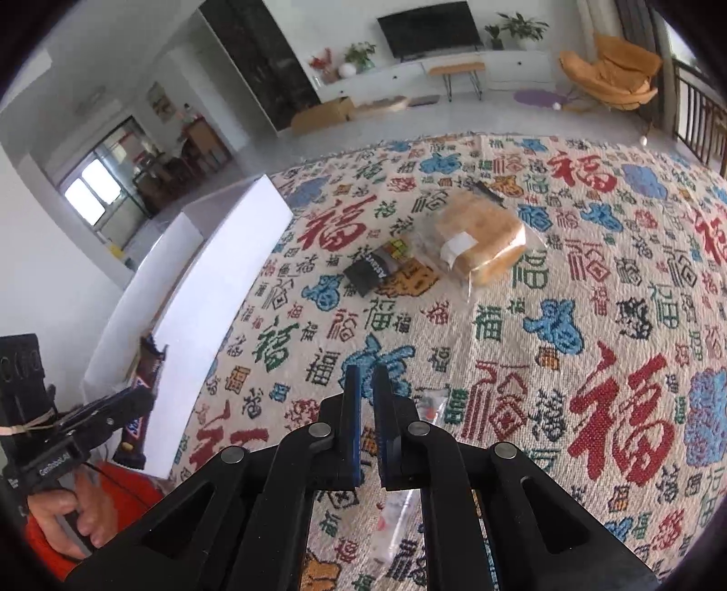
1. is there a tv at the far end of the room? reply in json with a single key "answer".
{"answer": "yes"}
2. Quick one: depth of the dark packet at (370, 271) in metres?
0.309
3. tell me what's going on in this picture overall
a black two-fingered gripper is pointing at a surface covered in a colourful cloth with chinese characters, where a few packaged items are lying. on the left, a hand is working another gripper that's holding a dark wrapped snack by a white open box. behind it all is a bright living room with a white cabinet, plants and an orange-tan chair.
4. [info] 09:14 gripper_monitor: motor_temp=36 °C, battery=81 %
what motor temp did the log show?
36 °c
